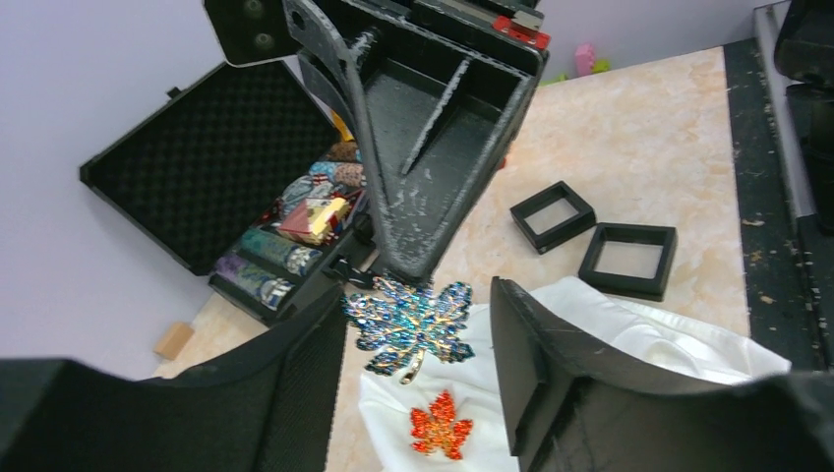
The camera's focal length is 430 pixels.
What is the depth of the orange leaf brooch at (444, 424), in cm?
31.2
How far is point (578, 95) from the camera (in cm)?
62.9
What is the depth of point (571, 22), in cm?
66.3
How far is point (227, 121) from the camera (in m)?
0.633
